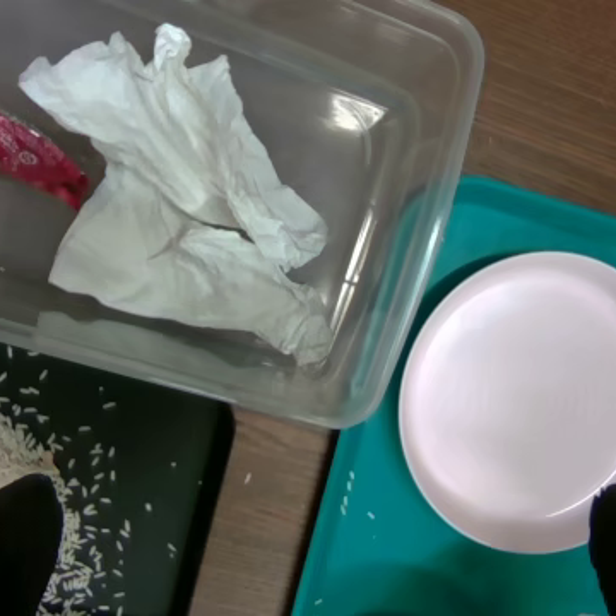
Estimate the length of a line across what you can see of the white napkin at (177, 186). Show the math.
Real size ≈ 15.2 cm
Endpoints: (155, 37), (198, 325)
Size in pixels = √((198 - 155)² + (325 - 37)²) = 291 px
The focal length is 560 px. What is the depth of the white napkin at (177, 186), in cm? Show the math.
Depth = focal length · real size / size in pixels = 560 · 15.2 / 291 = 29.3 cm
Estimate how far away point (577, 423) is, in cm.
36.2
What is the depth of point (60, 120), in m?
0.260
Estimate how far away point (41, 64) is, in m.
0.256
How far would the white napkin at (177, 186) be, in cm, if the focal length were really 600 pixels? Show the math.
Depth = focal length · real size / size in pixels = 600 · 15.2 / 291 = 31.3 cm
